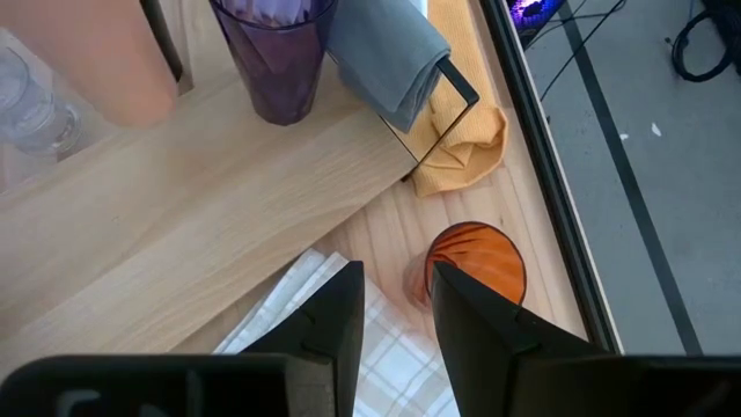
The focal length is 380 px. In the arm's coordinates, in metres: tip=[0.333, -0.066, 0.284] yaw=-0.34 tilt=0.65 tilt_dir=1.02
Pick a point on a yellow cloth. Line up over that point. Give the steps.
Yellow cloth: pixel (467, 156)
Spot straight below the gripper: (336, 303)
Error right in the picture ≈ 0.152 m
Error up in the picture ≈ 0.171 m
Picture right, in the arm's axes = (cos(yaw), sin(yaw)) = (cos(-0.34), sin(-0.34)) = (0.943, -0.333)
Picture up, in the arm's axes = (-sin(yaw), cos(yaw)) = (0.333, 0.943)
Move = error right · picture right + error up · picture up = 0.152 · (0.943, -0.333) + 0.171 · (0.333, 0.943) = (0.200, 0.111) m
Target = tip + move = (0.333, -0.066) + (0.200, 0.111) = (0.533, 0.045) m
Distance to move = √(0.200² + 0.111²) = 0.229 m
Lined up before the move (within 0.02 m)? 0.229 ≥ 0.02, so no
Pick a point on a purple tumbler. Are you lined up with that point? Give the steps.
Purple tumbler: pixel (276, 29)
Spot straight below the gripper: (336, 303)
Error right in the picture ≈ -0.054 m
Error up in the picture ≈ 0.159 m
Picture right, in the arm's axes = (cos(yaw), sin(yaw)) = (cos(-0.34), sin(-0.34)) = (0.943, -0.333)
Picture up, in the arm's axes = (-sin(yaw), cos(yaw)) = (0.333, 0.943)
Move = error right · picture right + error up · picture up = -0.054 · (0.943, -0.333) + 0.159 · (0.333, 0.943) = (0.002, 0.168) m
Target = tip + move = (0.333, -0.066) + (0.002, 0.168) = (0.335, 0.102) m
Distance to move = √(0.002² + 0.168²) = 0.168 m
Lined up (within 0.02 m)? 0.168 ≥ 0.02, so no
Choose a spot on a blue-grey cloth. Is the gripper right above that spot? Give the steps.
Blue-grey cloth: pixel (387, 46)
Spot straight below the gripper: (336, 303)
Error right in the picture ≈ 0.023 m
Error up in the picture ≈ 0.182 m
Picture right, in the arm's axes = (cos(yaw), sin(yaw)) = (cos(-0.34), sin(-0.34)) = (0.943, -0.333)
Picture up, in the arm's axes = (-sin(yaw), cos(yaw)) = (0.333, 0.943)
Move = error right · picture right + error up · picture up = 0.023 · (0.943, -0.333) + 0.182 · (0.333, 0.943) = (0.082, 0.164) m
Target = tip + move = (0.333, -0.066) + (0.082, 0.164) = (0.415, 0.098) m
Distance to move = √(0.082² + 0.164²) = 0.183 m
Lined up (within 0.02 m)? 0.183 ≥ 0.02, so no
